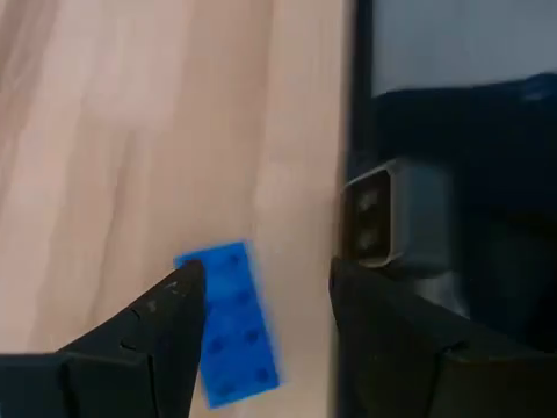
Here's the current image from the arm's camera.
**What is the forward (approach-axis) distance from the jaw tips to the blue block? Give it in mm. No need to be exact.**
25mm

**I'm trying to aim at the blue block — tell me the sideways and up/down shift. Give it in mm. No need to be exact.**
left 8mm, then down 53mm

